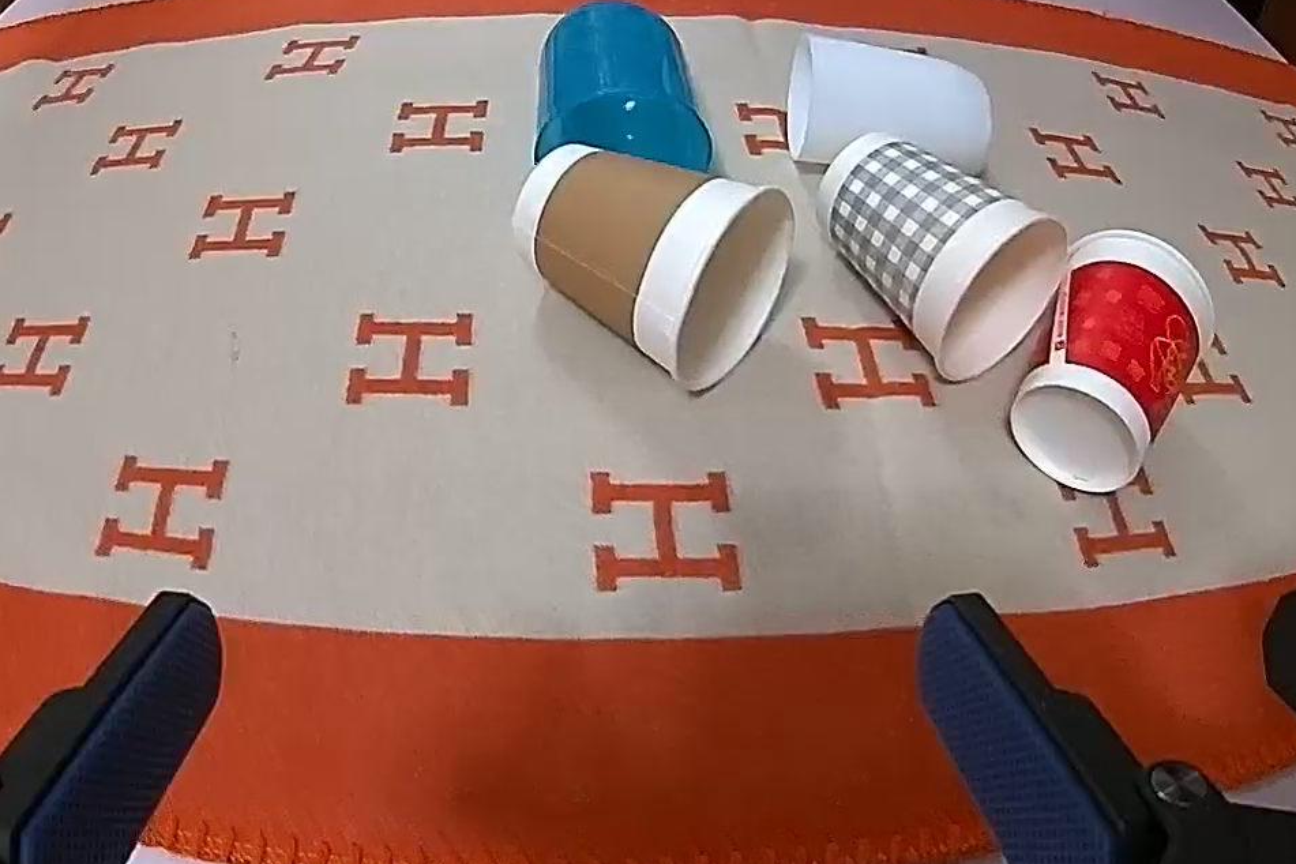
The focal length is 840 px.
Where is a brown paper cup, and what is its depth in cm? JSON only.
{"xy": [656, 270], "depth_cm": 26.2}
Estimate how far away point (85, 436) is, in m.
0.288
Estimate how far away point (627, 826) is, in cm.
20.4
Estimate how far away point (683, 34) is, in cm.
45.6
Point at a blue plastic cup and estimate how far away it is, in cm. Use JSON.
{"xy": [618, 104], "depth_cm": 31.9}
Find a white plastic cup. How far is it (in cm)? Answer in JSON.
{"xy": [887, 104], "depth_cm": 33.5}
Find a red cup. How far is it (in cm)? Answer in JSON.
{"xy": [1112, 376], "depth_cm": 23.0}
